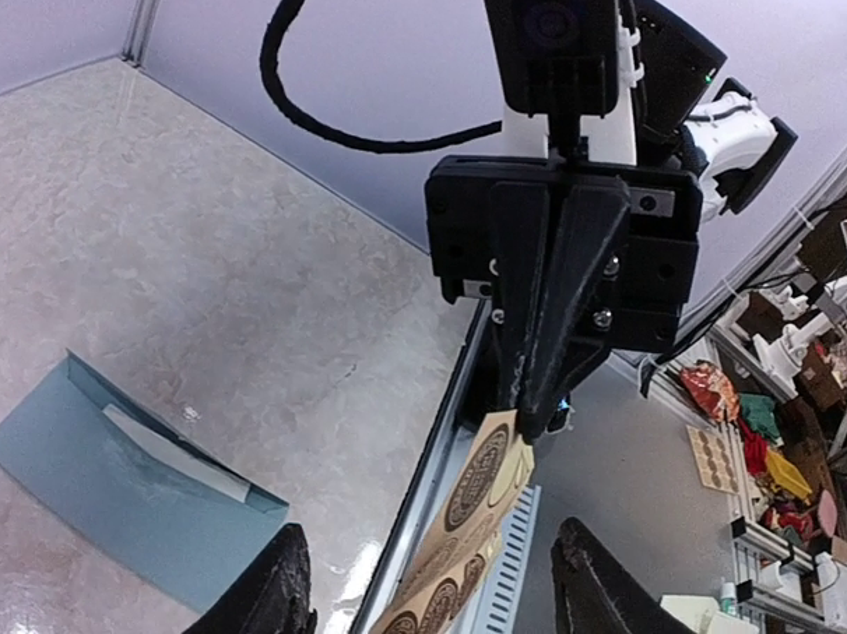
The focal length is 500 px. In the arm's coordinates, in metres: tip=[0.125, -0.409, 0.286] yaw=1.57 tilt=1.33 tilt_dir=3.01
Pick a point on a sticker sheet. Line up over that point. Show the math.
Sticker sheet: pixel (480, 502)
Going straight down, the gripper lands at: (421, 549)
Error right in the picture ≈ 0.011 m
Error up in the picture ≈ 0.011 m
Picture right, in the arm's axes = (cos(yaw), sin(yaw)) = (cos(1.57), sin(1.57)) = (0.001, 1.000)
Picture up, in the arm's axes = (-sin(yaw), cos(yaw)) = (-1.000, 0.001)
Move = error right * picture right + error up * picture up = 0.011 * (0.001, 1.000) + 0.011 * (-1.000, 0.001) = (-0.011, 0.011) m
New position = tip + move = (0.125, -0.409) + (-0.011, 0.011) = (0.114, -0.398) m
Distance to move = sqrt((-0.011)^2 + 0.011^2) = 0.016 m
Already lined up (within 0.02 m)? 0.016 < 0.02, so yes
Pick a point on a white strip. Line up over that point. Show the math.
White strip: pixel (171, 453)
Going straight down, the gripper lands at: (421, 549)
Error right in the picture ≈ -0.073 m
Error up in the picture ≈ 0.131 m
Picture right, in the arm's axes = (cos(yaw), sin(yaw)) = (cos(1.57), sin(1.57)) = (0.001, 1.000)
Picture up, in the arm's axes = (-sin(yaw), cos(yaw)) = (-1.000, 0.001)
Move = error right * picture right + error up * picture up = -0.073 * (0.001, 1.000) + 0.131 * (-1.000, 0.001) = (-0.131, -0.073) m
New position = tip + move = (0.125, -0.409) + (-0.131, -0.073) = (-0.006, -0.482) m
Distance to move = sqrt((-0.131)^2 + (-0.073)^2) = 0.150 m
Already lined up (within 0.02 m)? 0.150 >= 0.02, so no
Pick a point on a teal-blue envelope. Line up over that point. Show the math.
Teal-blue envelope: pixel (116, 488)
Going straight down, the gripper lands at: (421, 549)
Error right in the picture ≈ -0.104 m
Error up in the picture ≈ 0.090 m
Picture right, in the arm's axes = (cos(yaw), sin(yaw)) = (cos(1.57), sin(1.57)) = (0.001, 1.000)
Picture up, in the arm's axes = (-sin(yaw), cos(yaw)) = (-1.000, 0.001)
Move = error right * picture right + error up * picture up = -0.104 * (0.001, 1.000) + 0.090 * (-1.000, 0.001) = (-0.090, -0.104) m
New position = tip + move = (0.125, -0.409) + (-0.090, -0.104) = (0.035, -0.513) m
Distance to move = sqrt((-0.090)^2 + (-0.104)^2) = 0.138 m
Already lined up (within 0.02 m)? 0.138 >= 0.02, so no
